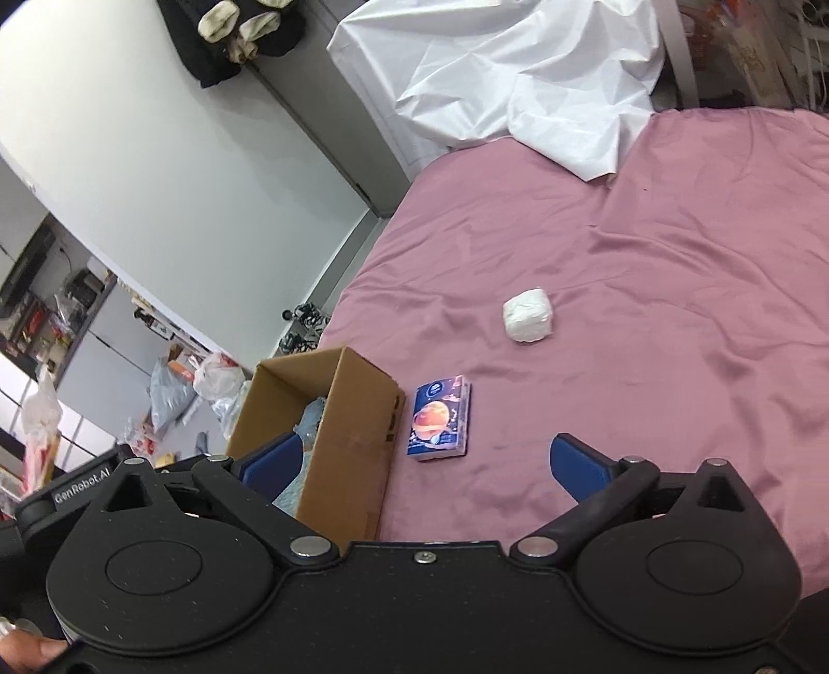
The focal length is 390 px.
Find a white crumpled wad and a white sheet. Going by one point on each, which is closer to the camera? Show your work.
White crumpled wad: pixel (526, 314), depth ~ 32.2 cm
White sheet: pixel (518, 66), depth ~ 57.8 cm
Comparison: 32.2 < 57.8
Answer: white crumpled wad
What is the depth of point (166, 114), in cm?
96.6
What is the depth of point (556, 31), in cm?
49.5
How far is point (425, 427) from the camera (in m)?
0.33
